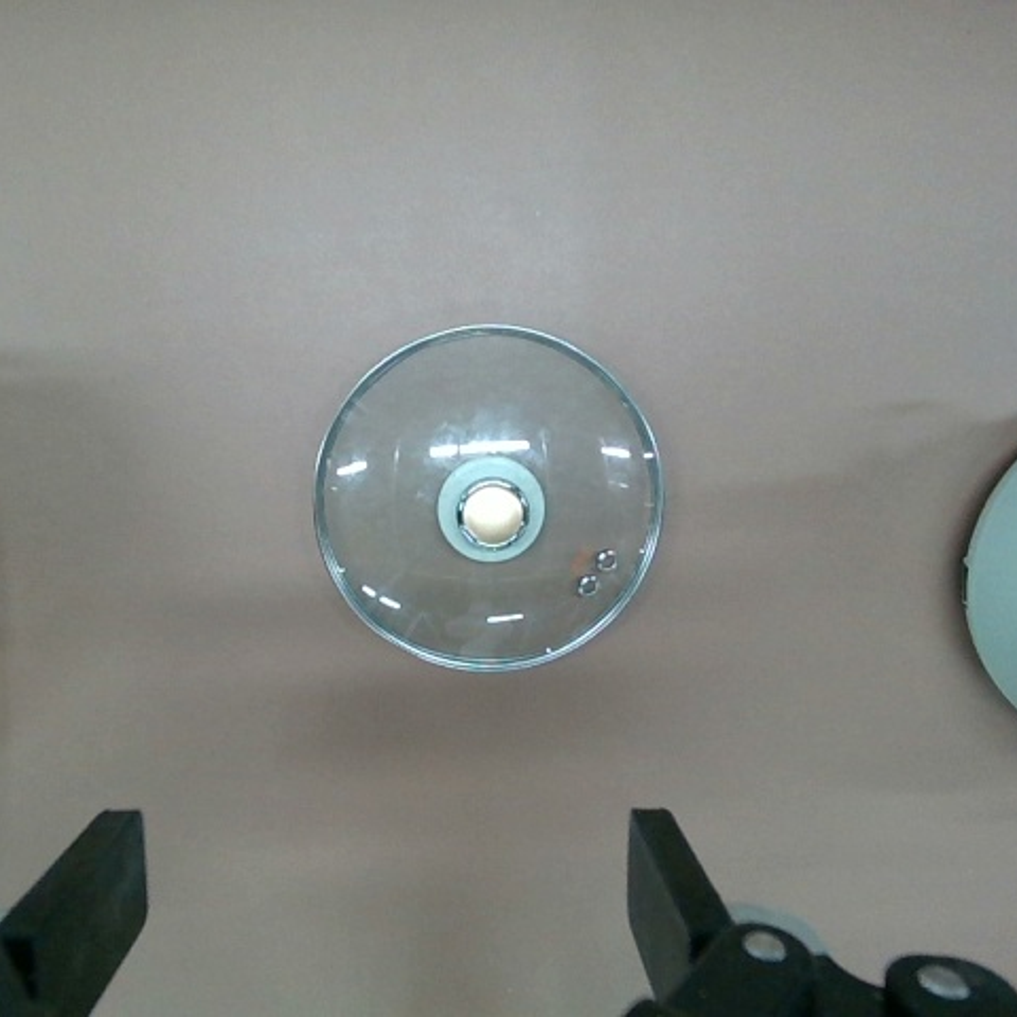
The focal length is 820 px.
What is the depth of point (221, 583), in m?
0.578
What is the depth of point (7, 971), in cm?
10.1
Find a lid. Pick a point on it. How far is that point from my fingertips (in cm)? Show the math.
Where the fingertips would meet: pixel (389, 828), depth ~ 16.4 cm
Lid: pixel (492, 492), depth ~ 52.3 cm
Ahead = object depth - fingertip depth = 52.3 - 16.4 = 35.9 cm
Right of the fingertips ~ 4.3 cm
Down from the fingertips ~ -7.8 cm
Straight-line distance = sqrt(ahead**2 + right**2 + down**2) = sqrt(35.9**2 + 4.3**2 + (-7.8)**2) = 37.0 cm
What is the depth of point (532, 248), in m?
0.542
